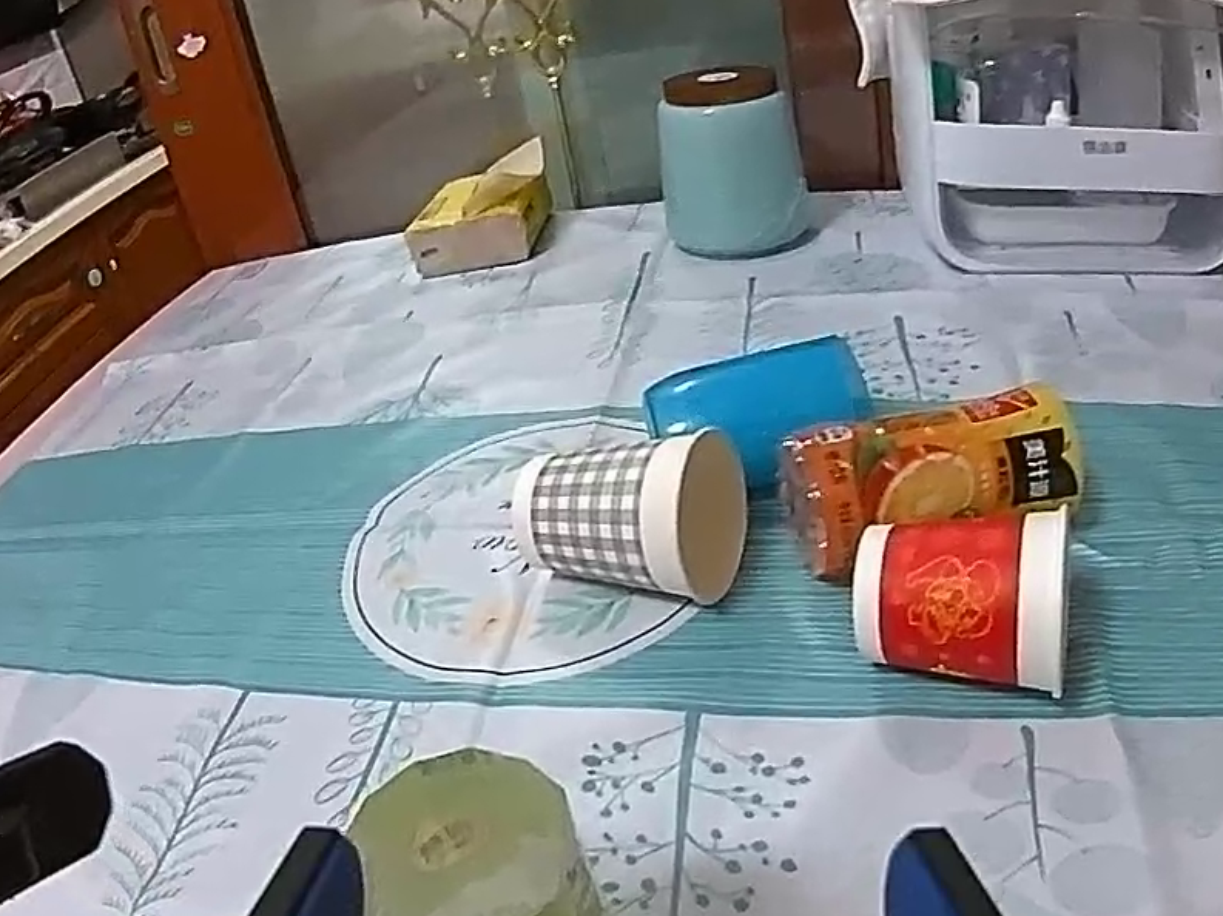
- the blue cup at column 778, row 390 depth from viewpoint: 42.5 centimetres
- proximity winner the red paper cup at column 967, row 599 vs the grey checked paper cup at column 640, row 515: The red paper cup
- width of the grey checked paper cup at column 640, row 515 in scene: 5.9 centimetres
- the grey checked paper cup at column 640, row 515 max extent: 10.1 centimetres
